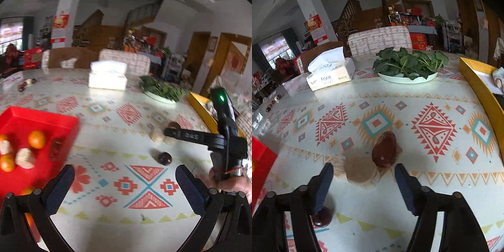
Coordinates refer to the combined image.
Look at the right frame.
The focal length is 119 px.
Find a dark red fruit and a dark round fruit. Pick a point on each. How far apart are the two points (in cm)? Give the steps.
Dark red fruit: pixel (384, 149), depth ≈ 12.4 cm
Dark round fruit: pixel (322, 216), depth ≈ 9.9 cm
Offset across the image ≈ 9.7 cm
Depth offset = 12.4 - 9.9 = 2.5 cm
Straight-line distance = √(offset across the image² + depth offset²) = √(9.7² + 2.5²) = 10.0 cm
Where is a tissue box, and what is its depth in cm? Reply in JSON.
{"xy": [330, 73], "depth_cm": 28.9}
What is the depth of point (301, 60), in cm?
75.0
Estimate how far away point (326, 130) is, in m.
0.21
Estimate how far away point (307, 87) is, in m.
0.41
